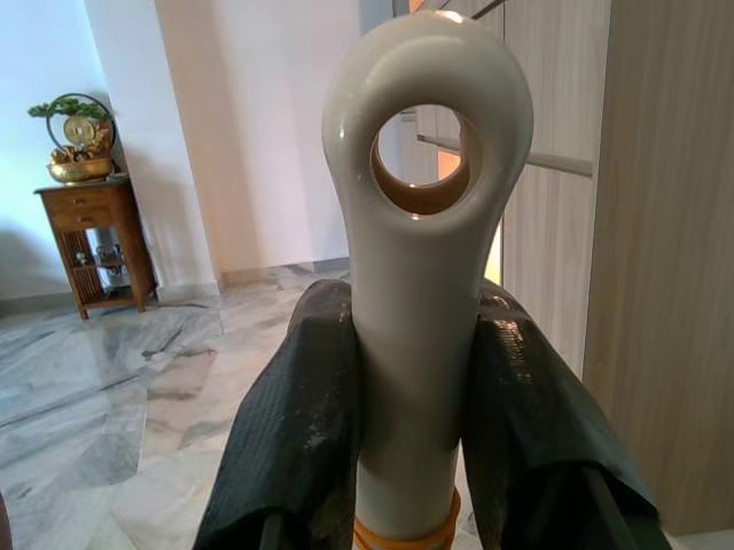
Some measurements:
Q: The cream-topped broom handle at (427, 288) and the spot at pixel (83, 509): which one is nearer to the camera?
A: cream-topped broom handle at (427, 288)
Q: Find the distance between the spot at pixel (693, 238) and the camera. Report lengths in centimeters. Leave out the unit.
A: 73.4
Q: Find the depth of the spot at pixel (55, 520). Report lengths in centimeters. Leave out the unit.
A: 107.7
Q: Which sits closer to the camera, the spot at pixel (606, 379) or the spot at pixel (595, 130), in this frame?
A: spot at pixel (595, 130)
Q: The spot at pixel (627, 277) nearer to the lens than the spot at pixel (694, 526)? Answer yes or no.
A: Yes
Q: Quick check: how far is the spot at pixel (693, 238) from the cream-topped broom handle at (427, 288) in centimeters? Leave out the unit.
A: 83.9
